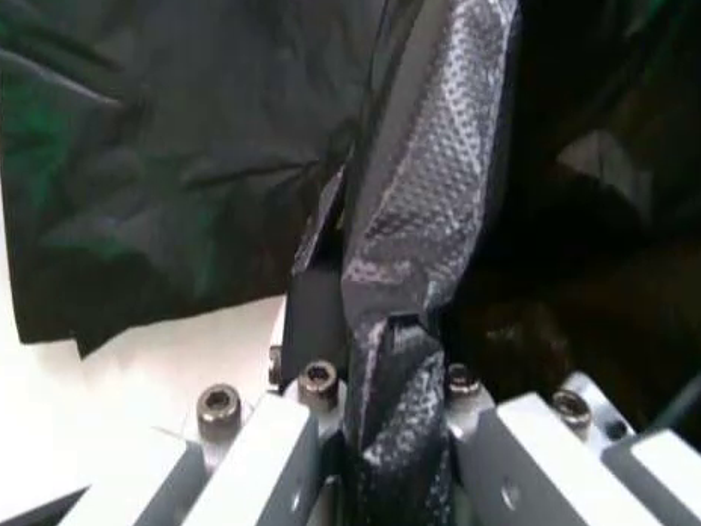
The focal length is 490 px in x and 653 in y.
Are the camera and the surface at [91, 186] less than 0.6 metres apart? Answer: Yes
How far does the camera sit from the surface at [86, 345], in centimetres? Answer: 35.0 centimetres
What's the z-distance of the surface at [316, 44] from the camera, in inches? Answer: 14.0 inches
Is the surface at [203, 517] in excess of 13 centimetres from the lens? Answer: No
